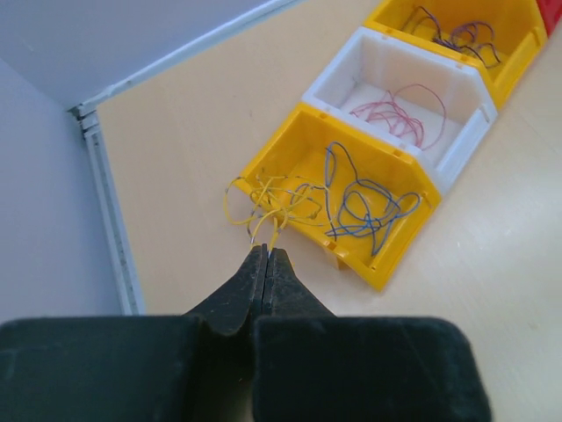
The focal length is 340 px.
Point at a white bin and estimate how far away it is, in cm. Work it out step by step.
Location: (375, 63)
Edges: (340, 52), (478, 144)
Span in pixels = √((478 − 340)² + (144 − 52)²) = 166 px
Physical span ≈ 18.3 cm
Depth = focal length × physical span ÷ span in pixels = 340 × 18.3 ÷ 166 = 37.5 cm
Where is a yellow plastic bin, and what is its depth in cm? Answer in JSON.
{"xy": [515, 19], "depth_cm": 39.2}
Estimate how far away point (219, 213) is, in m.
0.432
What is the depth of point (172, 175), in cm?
46.6
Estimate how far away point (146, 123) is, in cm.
50.9
